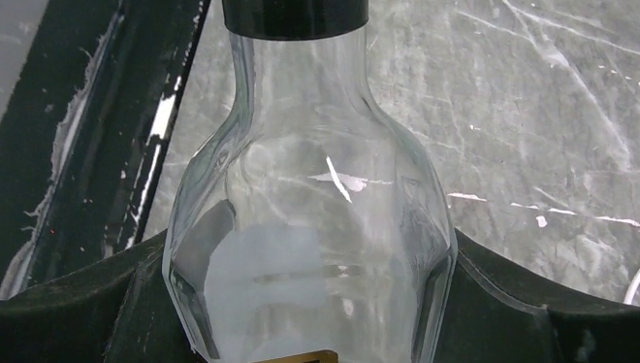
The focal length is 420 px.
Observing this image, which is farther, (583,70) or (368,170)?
(583,70)

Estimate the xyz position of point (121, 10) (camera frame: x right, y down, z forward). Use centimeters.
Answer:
(-15.1, -13.1, 31.9)

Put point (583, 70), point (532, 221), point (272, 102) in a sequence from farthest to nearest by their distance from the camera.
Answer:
point (583, 70)
point (532, 221)
point (272, 102)

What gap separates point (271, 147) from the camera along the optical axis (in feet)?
0.290

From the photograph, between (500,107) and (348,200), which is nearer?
(348,200)

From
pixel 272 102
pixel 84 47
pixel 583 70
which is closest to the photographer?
pixel 272 102

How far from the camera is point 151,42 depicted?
31.3 centimetres

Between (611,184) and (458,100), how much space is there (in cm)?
11.5

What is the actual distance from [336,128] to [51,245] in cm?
26.5

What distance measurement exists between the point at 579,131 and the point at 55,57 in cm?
37.9

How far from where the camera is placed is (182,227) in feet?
0.310

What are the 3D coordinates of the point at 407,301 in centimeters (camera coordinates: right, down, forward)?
(2.1, 2.8, 9.9)

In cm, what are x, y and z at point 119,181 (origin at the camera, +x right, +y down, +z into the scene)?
(-13.5, 0.0, 28.9)

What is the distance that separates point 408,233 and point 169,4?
300 millimetres

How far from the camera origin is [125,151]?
11.56 inches

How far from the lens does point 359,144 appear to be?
92 mm

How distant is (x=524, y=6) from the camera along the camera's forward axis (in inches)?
12.05

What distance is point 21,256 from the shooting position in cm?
27.6

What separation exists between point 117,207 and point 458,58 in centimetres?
25.8

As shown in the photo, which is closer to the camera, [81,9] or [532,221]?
[532,221]

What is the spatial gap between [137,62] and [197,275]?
26.5cm

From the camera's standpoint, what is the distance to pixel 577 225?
0.266 m

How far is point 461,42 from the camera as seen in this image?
0.990ft
